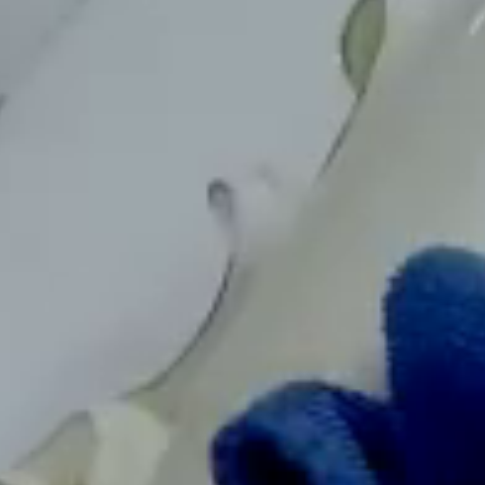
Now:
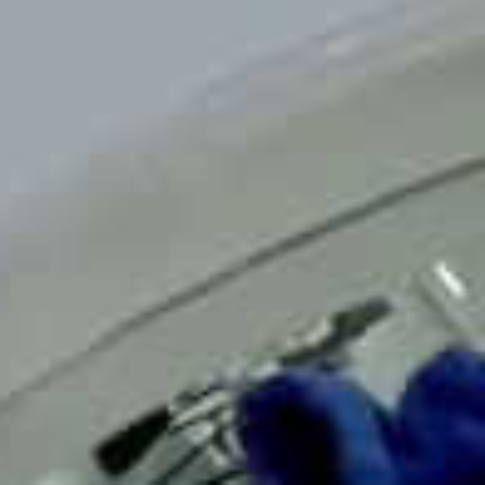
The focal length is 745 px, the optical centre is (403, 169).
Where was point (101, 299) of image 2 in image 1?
out of view
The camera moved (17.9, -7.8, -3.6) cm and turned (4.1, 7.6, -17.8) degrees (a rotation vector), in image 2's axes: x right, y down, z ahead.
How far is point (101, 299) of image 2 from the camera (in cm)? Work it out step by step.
Match in image 1: out of view, so can't triangulate
Depth by eye ≈ 19.7 cm
